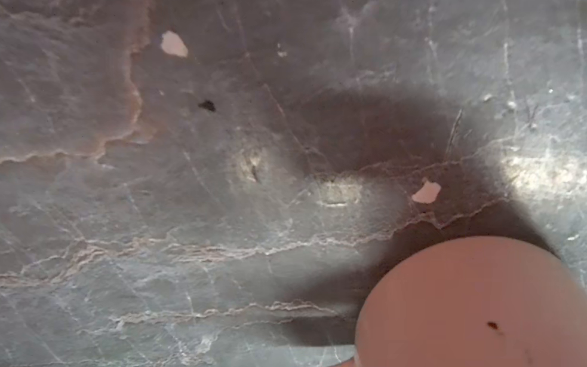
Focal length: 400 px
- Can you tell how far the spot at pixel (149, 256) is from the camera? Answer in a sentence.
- The camera is 14.7 centimetres from the spot at pixel (149, 256).
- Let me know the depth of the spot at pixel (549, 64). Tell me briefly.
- Estimated at 10.2 centimetres.
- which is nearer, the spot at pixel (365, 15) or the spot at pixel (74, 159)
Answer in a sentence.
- The spot at pixel (365, 15) is closer.
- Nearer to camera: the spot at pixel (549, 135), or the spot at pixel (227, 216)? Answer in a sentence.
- The nearer one is the spot at pixel (549, 135).
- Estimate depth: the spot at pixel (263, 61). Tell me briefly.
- Looks like 11.4 centimetres.
